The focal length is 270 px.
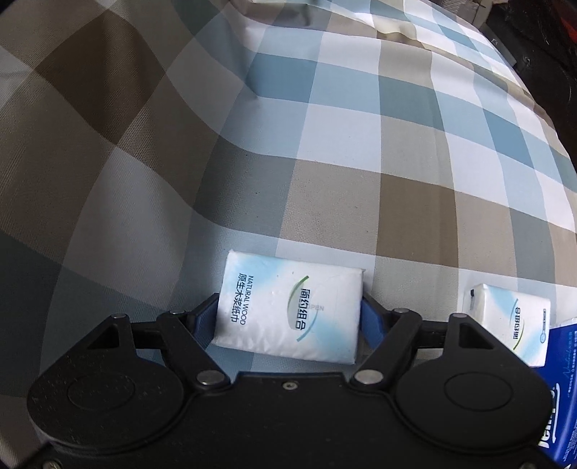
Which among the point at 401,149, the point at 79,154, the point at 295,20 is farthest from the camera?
the point at 295,20

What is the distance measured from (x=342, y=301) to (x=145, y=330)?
0.092 metres

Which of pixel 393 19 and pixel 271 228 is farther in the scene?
pixel 393 19

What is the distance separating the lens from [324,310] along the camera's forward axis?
12.9cm

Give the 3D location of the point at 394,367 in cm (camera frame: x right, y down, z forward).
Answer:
(2.9, 3.6, 6.5)

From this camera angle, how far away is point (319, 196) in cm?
18.1

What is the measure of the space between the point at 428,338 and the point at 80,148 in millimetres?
168

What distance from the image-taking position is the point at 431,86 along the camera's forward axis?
224 mm

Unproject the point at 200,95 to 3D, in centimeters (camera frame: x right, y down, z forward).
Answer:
(-6.5, -10.0, 16.6)

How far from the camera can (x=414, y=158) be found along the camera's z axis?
0.630 feet

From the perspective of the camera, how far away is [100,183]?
0.102m

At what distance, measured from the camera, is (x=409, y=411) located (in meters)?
0.046

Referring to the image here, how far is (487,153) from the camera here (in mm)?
197

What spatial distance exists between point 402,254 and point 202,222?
0.428 feet

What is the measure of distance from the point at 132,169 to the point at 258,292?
9.0 cm

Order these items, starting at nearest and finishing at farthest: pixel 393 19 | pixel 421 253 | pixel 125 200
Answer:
pixel 125 200
pixel 421 253
pixel 393 19

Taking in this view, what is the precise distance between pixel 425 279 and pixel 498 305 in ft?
0.178

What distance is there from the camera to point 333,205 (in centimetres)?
17.9

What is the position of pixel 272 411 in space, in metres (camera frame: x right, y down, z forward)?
(-0.004, 0.039, 0.050)

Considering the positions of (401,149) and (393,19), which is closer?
(401,149)

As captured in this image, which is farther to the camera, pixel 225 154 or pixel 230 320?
pixel 225 154

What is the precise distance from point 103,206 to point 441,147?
244mm

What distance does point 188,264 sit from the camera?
0.497ft
